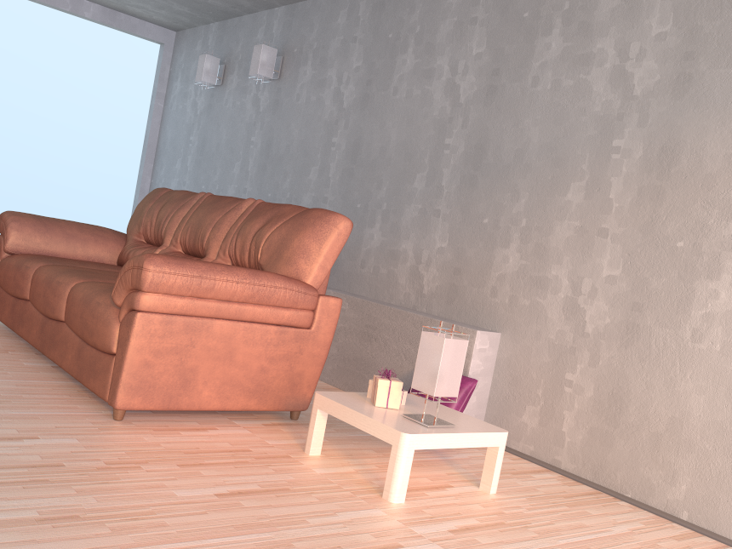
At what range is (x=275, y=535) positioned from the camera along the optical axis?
2058mm

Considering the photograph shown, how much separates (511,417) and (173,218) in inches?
85.3

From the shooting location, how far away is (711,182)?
297cm

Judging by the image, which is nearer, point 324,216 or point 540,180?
point 324,216

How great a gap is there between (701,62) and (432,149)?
1520 millimetres

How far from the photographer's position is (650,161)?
3183mm

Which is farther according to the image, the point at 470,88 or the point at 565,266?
the point at 470,88

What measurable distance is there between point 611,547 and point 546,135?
1940 millimetres

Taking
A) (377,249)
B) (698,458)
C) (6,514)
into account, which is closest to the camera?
(6,514)

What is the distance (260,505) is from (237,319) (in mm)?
942

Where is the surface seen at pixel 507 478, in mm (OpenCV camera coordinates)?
(580, 837, 3078)

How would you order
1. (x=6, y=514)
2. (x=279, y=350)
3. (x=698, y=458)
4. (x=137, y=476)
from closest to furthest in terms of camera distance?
(x=6, y=514), (x=137, y=476), (x=698, y=458), (x=279, y=350)

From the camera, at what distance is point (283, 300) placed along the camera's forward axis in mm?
3124

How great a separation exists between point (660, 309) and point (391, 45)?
7.90 feet

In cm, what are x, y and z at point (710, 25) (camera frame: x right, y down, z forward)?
(139, -100, 306)

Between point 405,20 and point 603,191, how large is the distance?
1841 millimetres

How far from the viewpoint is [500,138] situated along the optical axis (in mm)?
3843

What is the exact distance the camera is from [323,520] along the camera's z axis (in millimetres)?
2236

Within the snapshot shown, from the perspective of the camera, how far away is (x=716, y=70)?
9.89 feet

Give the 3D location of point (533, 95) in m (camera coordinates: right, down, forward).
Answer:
(0.82, -0.87, 3.71)

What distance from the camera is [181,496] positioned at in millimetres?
2217

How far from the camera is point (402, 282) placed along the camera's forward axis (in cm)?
427

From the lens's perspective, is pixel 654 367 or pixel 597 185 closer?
pixel 654 367
